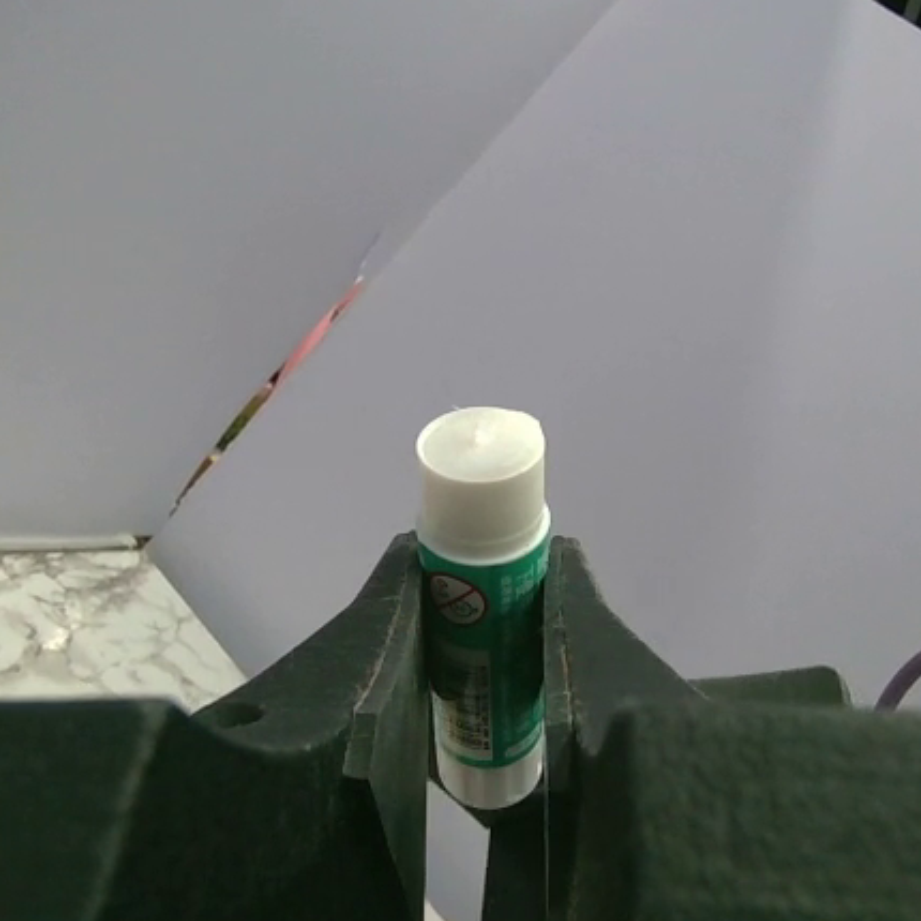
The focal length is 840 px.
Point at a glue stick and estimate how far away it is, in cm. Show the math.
Position in the image: (485, 512)
Opposite edges: (424, 609), (540, 607)
Size in pixels = √((540 − 424)² + (609 − 607)²) = 116 px
Physical size ≈ 1.5 cm
Distance = focal length × physical size ÷ size in pixels = 840 × 1.5 ÷ 116 = 10.9 cm
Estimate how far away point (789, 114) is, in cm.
82.3
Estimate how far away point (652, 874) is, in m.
0.03
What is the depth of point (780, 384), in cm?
80.5
